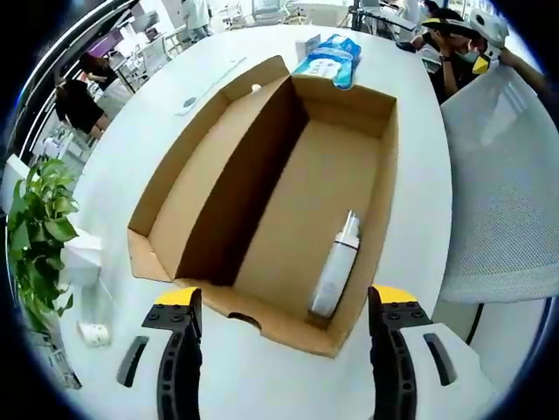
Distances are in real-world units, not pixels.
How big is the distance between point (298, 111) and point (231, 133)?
0.124m

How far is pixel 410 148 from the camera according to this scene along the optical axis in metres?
0.253

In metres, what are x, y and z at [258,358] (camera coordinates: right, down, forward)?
(-0.035, 0.195, 0.177)

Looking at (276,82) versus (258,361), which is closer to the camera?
(258,361)

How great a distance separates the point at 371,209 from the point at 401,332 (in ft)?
0.532

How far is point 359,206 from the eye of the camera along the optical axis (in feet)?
0.746

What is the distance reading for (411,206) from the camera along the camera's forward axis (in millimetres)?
221

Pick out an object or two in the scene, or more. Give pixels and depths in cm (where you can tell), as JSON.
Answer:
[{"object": "slim white bottle", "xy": [336, 266], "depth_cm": 18.1}, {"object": "brown cardboard shoe box", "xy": [288, 192], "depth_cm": 24.7}, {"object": "grey mesh chair", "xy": [502, 184]}]

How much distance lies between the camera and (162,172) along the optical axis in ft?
0.789

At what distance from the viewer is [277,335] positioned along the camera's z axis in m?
0.116

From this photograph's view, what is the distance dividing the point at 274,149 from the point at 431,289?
30.0 cm

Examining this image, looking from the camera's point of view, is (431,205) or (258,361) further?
(431,205)

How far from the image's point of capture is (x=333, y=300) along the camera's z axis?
0.554 ft

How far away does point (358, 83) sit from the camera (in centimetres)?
32.3

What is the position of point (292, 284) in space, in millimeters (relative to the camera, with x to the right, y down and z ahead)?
(8, 91, 205)

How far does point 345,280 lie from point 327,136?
21.0 centimetres

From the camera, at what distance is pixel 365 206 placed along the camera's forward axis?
226 millimetres

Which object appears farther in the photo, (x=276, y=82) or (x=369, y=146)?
(x=369, y=146)
